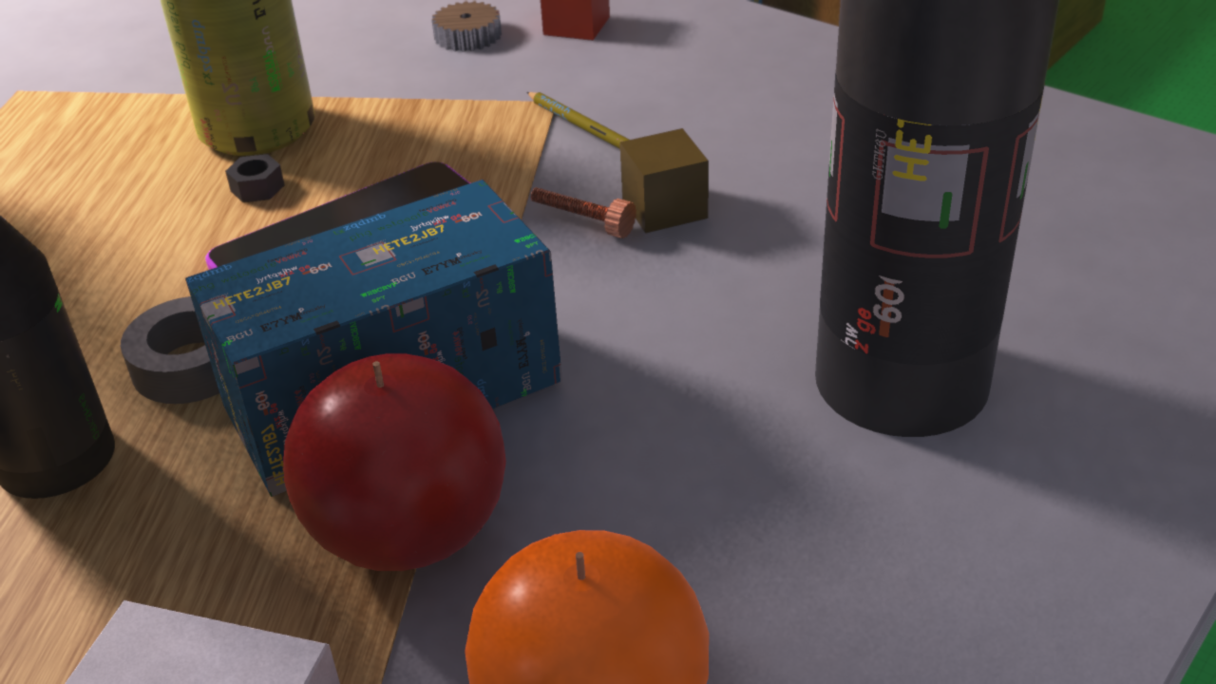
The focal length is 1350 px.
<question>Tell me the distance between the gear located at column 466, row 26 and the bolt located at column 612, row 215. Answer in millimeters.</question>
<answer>241 mm</answer>
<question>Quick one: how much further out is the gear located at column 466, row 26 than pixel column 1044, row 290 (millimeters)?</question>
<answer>214 mm</answer>
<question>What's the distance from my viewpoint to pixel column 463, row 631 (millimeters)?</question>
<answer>500 mm</answer>
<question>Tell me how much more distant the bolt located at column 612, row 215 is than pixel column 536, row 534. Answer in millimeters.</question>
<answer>145 mm</answer>
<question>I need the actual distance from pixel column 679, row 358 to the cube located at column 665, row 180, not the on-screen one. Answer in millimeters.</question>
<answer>109 mm</answer>
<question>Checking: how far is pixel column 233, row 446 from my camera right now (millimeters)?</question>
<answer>581 mm</answer>
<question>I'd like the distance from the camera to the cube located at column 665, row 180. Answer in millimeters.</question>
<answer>678 mm</answer>
